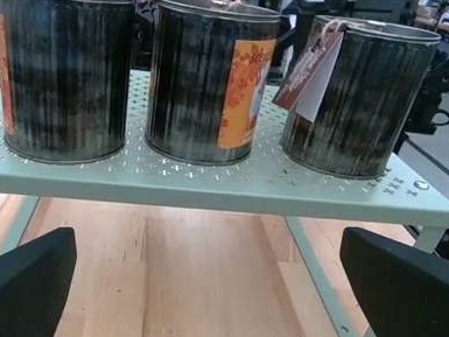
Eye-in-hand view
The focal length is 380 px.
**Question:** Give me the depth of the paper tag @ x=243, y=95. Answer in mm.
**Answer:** About 224 mm from the camera.

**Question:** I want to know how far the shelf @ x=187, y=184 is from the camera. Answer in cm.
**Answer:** 22.1 cm, roughly.

